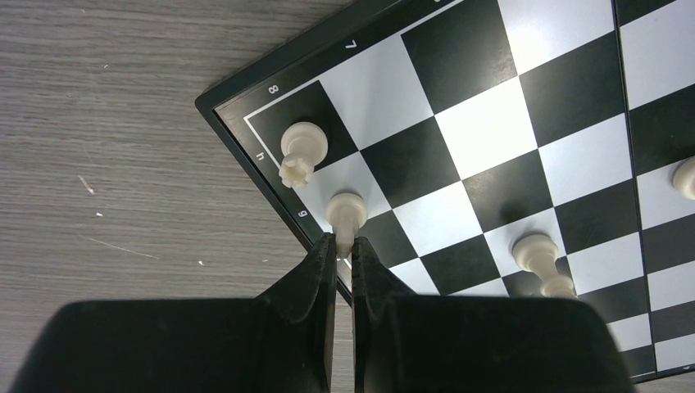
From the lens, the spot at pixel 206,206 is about 177mm away.
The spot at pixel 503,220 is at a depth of 158mm.
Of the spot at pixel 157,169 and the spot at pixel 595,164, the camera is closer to the spot at pixel 595,164.
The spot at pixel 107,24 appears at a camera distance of 132mm.
